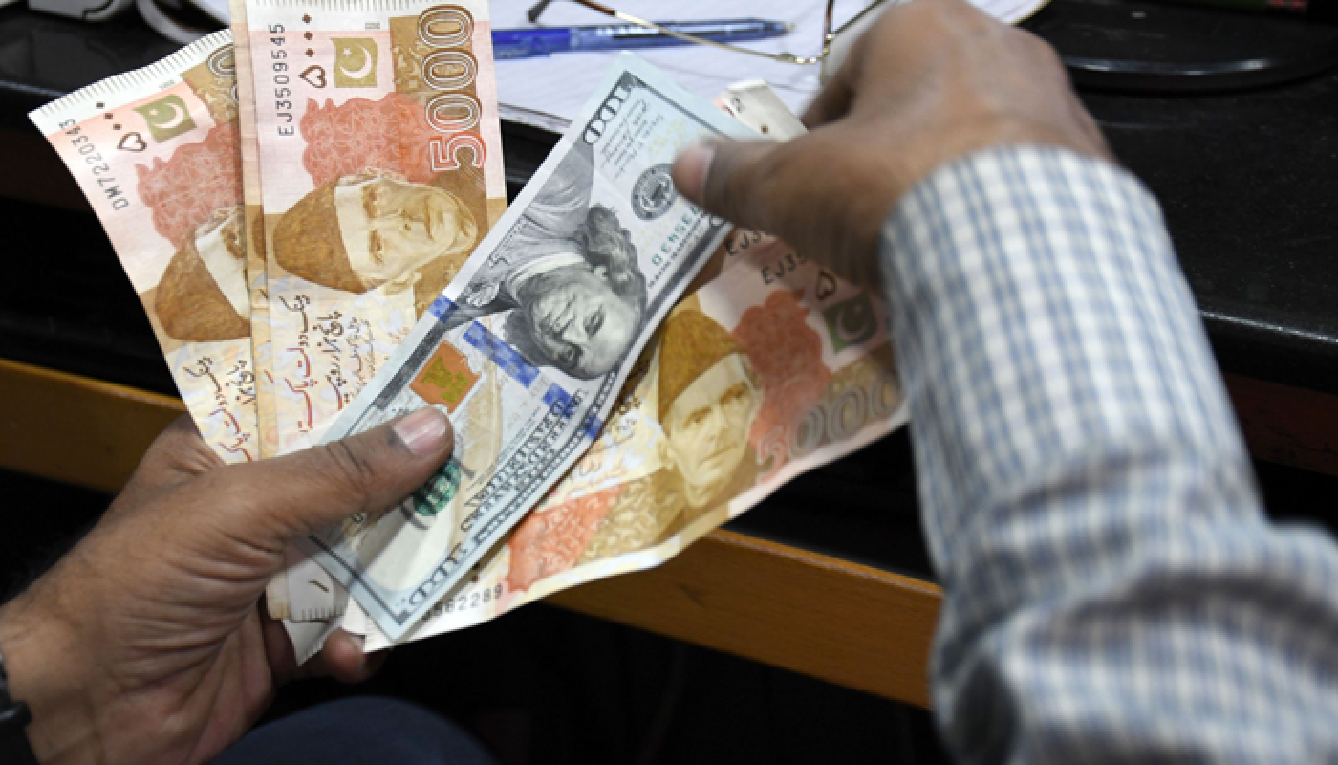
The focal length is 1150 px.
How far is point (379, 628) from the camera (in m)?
0.305
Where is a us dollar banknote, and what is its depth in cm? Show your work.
Pixel: (530, 343)
Edges: (369, 612), (679, 90)
Span in pixels = sqrt((679 - 369)^2 + (612 - 90)^2) = 607 px
Physical span ≈ 16.2 cm
Depth = focal length * physical span / span in pixels = 1150 * 16.2 / 607 = 30.7 cm
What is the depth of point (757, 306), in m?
0.301
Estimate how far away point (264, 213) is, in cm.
31.6
